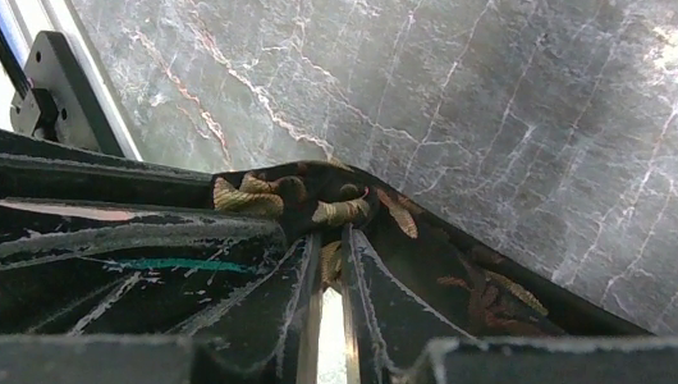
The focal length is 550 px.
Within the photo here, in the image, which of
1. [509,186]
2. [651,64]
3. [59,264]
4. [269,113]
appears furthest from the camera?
[269,113]

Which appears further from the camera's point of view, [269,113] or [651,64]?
[269,113]

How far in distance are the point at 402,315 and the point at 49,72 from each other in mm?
264

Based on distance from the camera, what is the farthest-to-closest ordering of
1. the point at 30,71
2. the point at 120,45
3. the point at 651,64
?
the point at 30,71 → the point at 120,45 → the point at 651,64

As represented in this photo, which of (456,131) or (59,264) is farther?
(456,131)

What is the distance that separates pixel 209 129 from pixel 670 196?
158 mm

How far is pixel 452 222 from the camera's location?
0.498 ft

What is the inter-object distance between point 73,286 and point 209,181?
3.9cm

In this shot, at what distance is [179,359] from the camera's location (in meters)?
0.035

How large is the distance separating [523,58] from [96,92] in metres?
0.213

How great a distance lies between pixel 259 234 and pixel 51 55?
21.8 cm

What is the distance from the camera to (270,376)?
0.201ft

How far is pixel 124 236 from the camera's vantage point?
9.7cm

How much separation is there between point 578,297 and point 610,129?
0.040 metres

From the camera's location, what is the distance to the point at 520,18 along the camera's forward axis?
13.4 centimetres

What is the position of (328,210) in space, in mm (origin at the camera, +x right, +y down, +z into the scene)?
(-3, 5, 148)

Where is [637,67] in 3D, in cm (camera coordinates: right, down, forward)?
(6.5, -2.7, 11.9)

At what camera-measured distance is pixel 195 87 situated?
220mm

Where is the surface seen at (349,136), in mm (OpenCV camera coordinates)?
(3, -17, 171)

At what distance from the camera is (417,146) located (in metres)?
0.157

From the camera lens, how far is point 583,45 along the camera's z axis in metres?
0.126

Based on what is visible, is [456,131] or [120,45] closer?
[456,131]

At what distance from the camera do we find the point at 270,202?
0.129 metres
